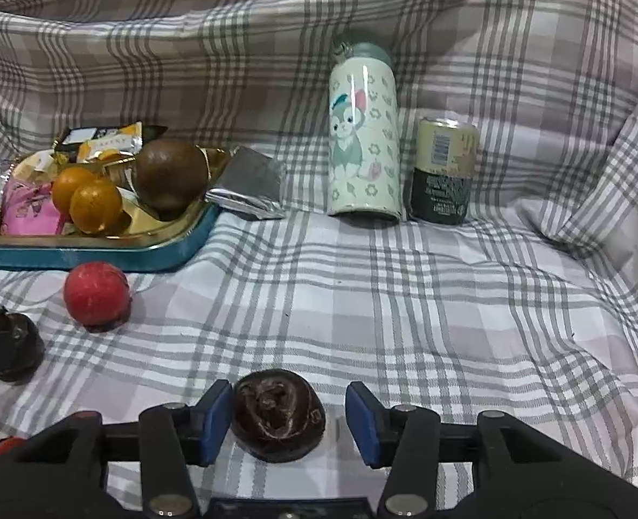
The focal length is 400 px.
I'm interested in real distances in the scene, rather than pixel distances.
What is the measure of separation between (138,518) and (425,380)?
17.3cm

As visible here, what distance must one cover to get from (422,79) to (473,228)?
15.5 cm

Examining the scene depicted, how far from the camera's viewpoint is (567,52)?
27.5 cm

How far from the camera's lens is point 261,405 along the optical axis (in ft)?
0.52

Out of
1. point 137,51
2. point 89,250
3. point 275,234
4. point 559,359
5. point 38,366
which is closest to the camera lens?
point 38,366

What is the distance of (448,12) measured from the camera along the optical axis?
318mm

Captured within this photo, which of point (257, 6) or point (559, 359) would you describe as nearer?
point (559, 359)

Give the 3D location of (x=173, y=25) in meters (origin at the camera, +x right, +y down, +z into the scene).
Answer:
(-0.135, -0.232, 0.327)

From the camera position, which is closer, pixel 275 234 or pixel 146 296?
pixel 146 296

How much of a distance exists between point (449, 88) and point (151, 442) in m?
0.38

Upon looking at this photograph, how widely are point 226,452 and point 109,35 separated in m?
0.39

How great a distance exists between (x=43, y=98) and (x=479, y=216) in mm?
516

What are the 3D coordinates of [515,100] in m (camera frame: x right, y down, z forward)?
(0.183, -0.149, 0.322)

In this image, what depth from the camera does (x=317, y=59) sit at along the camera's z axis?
374mm

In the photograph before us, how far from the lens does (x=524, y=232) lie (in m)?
0.35

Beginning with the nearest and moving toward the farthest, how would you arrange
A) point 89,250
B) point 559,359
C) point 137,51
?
point 559,359
point 89,250
point 137,51

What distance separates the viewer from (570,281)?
28.0cm

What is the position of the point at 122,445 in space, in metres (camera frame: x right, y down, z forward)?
(-0.046, 0.043, 0.079)

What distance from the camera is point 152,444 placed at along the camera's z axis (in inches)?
2.77

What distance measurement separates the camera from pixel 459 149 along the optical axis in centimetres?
32.3

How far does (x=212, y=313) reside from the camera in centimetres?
22.9

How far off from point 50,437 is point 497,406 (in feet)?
0.64
